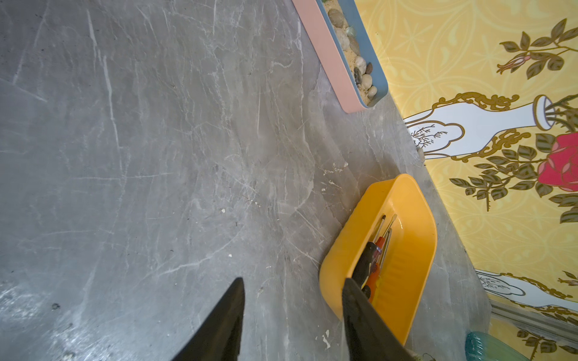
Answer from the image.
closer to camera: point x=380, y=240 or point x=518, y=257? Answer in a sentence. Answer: It looks like point x=380, y=240 is nearer.
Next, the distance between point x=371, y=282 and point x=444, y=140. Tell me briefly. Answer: Around 361 millimetres, point to point.
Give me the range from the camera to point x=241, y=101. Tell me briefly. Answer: Roughly 265 millimetres from the viewpoint.
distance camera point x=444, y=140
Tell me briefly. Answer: Roughly 481 millimetres from the viewpoint.
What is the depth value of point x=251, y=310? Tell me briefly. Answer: Somewhere near 246 millimetres.
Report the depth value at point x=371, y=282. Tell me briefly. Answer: Approximately 351 millimetres.
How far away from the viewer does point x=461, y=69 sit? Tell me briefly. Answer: Roughly 383 millimetres from the viewpoint.
